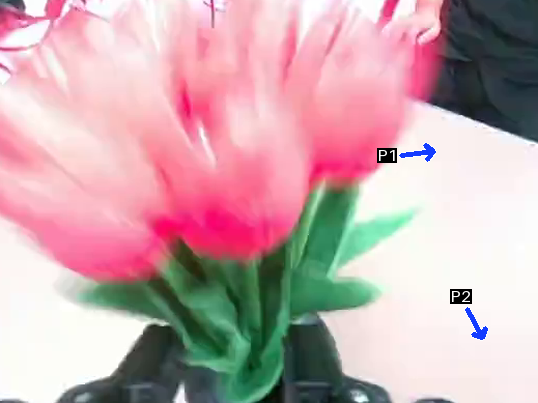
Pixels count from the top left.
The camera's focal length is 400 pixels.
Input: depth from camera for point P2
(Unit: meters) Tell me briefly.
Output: Around 0.461 m.
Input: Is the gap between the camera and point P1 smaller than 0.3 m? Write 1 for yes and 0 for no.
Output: 0
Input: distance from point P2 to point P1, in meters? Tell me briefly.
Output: Best guess: 0.263 m.
